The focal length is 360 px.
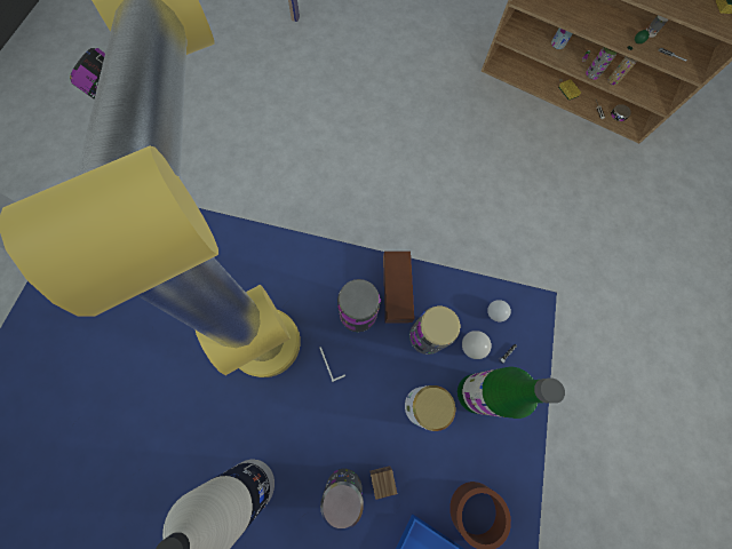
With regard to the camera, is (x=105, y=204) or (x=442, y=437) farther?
(x=442, y=437)

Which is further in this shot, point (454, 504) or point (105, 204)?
point (454, 504)

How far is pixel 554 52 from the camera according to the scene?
1779 mm

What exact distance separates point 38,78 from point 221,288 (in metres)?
2.341

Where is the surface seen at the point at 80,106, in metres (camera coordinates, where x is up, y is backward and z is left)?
(0.839, -1.818, 1.428)

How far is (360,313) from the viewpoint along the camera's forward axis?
2.120 ft

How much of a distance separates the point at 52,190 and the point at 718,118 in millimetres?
2770

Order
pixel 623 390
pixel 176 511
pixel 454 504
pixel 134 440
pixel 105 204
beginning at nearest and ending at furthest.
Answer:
pixel 105 204
pixel 176 511
pixel 454 504
pixel 134 440
pixel 623 390

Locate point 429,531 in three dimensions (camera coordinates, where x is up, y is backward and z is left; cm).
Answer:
(-46.0, -65.1, -11.4)

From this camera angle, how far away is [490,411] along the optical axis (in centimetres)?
58.8

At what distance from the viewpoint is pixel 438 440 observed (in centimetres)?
70.2

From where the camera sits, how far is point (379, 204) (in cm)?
169.1

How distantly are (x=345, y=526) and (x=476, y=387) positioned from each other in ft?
0.975

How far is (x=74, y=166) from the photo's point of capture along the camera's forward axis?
1707mm

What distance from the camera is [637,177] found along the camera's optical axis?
5.841 ft

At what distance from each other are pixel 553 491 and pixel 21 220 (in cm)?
164.2

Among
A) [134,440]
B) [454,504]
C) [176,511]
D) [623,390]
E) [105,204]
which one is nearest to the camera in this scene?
[105,204]

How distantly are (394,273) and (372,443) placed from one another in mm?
336

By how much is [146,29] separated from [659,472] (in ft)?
6.340

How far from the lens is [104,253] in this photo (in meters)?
0.266

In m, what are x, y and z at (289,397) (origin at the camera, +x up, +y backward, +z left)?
(-0.244, -0.720, 0.151)

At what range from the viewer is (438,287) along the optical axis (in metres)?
0.803
